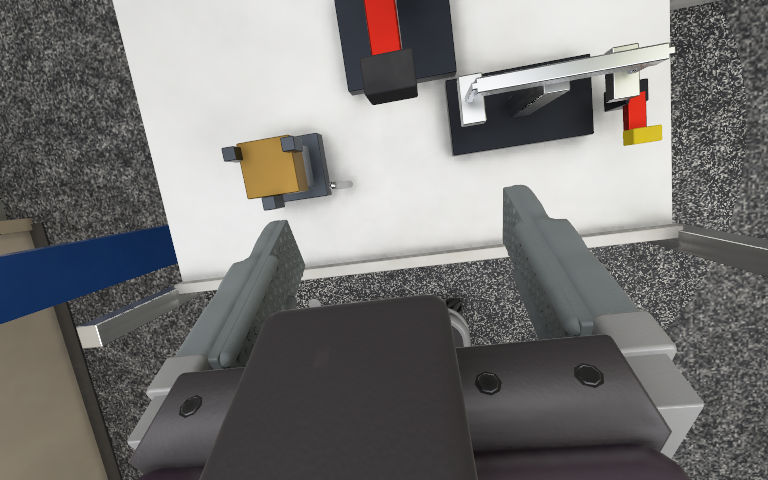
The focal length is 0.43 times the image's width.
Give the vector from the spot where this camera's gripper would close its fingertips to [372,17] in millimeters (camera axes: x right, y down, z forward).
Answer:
(-15, -179, 127)

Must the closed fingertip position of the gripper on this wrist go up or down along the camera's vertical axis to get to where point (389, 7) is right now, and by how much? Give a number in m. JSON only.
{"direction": "up", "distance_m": 0.186}

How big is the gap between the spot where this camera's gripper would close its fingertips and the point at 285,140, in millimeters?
379

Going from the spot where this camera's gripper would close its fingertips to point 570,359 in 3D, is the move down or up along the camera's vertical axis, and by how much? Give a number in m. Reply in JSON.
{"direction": "down", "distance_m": 0.027}

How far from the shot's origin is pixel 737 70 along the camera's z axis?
1249 mm

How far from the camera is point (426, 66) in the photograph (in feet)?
1.820

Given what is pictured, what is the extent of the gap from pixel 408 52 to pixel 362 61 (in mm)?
38

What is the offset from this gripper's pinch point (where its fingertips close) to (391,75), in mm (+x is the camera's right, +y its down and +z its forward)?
(1, -129, 122)

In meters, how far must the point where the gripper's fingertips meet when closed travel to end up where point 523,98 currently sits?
0.412

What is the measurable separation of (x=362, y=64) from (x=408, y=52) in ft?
0.125

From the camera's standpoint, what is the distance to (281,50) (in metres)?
0.606

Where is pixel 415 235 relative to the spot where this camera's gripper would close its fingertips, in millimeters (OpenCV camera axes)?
(53, -4, 478)

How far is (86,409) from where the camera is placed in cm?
186.2

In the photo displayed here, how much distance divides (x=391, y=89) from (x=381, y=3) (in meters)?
0.071

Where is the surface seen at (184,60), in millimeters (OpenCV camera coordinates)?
(-364, -328, 629)

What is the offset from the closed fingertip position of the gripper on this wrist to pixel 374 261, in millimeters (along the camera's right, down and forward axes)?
(-23, 44, 472)

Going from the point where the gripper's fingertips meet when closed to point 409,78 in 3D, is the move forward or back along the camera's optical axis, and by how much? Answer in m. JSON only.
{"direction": "forward", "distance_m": 0.120}

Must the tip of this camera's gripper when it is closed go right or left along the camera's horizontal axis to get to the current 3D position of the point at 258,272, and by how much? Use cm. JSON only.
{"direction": "left", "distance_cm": 5.1}

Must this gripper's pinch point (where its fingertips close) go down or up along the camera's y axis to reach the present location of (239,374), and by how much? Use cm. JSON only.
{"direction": "down", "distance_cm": 3.5}

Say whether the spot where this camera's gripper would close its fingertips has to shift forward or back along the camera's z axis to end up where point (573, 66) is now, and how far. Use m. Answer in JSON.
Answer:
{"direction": "forward", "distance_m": 0.197}
